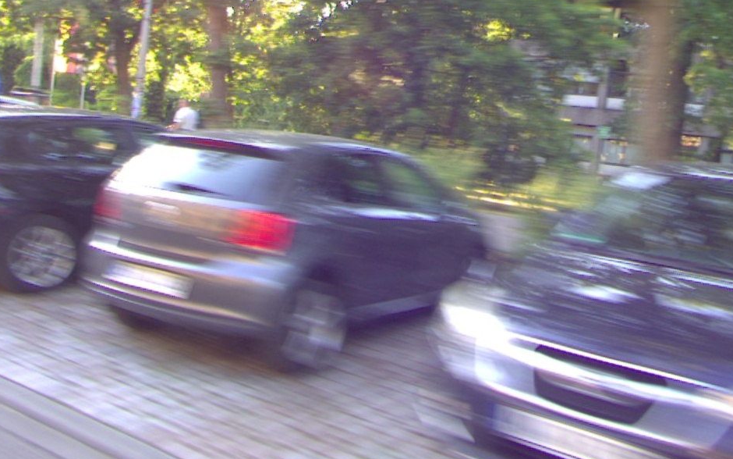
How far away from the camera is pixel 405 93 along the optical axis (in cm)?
1826

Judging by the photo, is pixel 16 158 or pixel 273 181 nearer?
pixel 273 181

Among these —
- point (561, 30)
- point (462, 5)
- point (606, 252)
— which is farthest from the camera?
point (561, 30)

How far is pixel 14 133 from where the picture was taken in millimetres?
6358

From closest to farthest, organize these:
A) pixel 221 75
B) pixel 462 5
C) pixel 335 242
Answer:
1. pixel 335 242
2. pixel 221 75
3. pixel 462 5

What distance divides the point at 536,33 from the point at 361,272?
13.5m

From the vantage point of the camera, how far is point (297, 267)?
467 cm

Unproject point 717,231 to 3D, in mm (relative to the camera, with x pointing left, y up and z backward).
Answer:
(-2371, -19, -4993)

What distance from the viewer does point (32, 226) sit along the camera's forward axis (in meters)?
6.27

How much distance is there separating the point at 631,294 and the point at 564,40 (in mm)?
14442

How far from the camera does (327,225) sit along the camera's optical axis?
501 centimetres

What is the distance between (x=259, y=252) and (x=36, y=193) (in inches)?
98.7

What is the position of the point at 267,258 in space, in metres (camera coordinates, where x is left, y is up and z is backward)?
(0.57, -0.16, -4.66)

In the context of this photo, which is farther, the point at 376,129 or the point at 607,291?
the point at 376,129

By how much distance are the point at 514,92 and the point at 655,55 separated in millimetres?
9942

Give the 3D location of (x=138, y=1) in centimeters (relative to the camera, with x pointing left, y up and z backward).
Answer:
(815, 792, -2816)

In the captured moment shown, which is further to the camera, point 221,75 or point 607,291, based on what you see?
point 221,75

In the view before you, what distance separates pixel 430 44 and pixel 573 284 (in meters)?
16.9

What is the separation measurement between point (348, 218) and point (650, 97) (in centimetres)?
381

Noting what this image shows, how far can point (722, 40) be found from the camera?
87.5 ft

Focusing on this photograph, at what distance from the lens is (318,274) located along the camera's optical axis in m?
5.34

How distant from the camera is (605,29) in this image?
18043mm

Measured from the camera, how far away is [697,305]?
9.85ft
